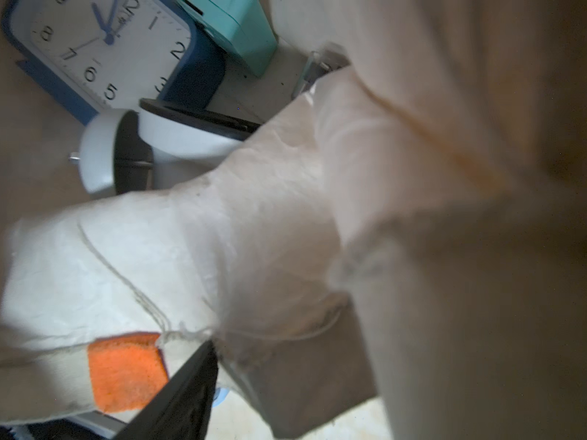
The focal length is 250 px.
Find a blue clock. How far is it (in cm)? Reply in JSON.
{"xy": [108, 50], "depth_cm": 19.2}
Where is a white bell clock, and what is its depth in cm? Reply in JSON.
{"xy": [180, 136], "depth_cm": 9.9}
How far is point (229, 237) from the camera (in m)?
0.084
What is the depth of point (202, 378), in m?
0.085
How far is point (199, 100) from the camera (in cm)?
20.2
